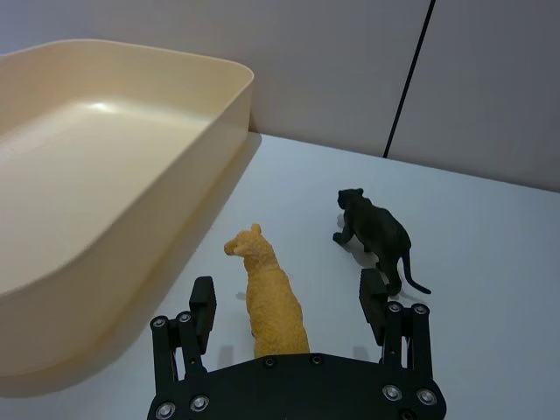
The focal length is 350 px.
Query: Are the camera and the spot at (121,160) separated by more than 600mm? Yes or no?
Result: No
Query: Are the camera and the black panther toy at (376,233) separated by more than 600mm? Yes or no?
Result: No
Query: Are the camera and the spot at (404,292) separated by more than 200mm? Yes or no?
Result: Yes
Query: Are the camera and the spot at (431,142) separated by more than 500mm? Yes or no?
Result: No
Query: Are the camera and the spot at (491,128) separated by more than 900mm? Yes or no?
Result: No
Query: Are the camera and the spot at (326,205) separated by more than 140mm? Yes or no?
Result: Yes
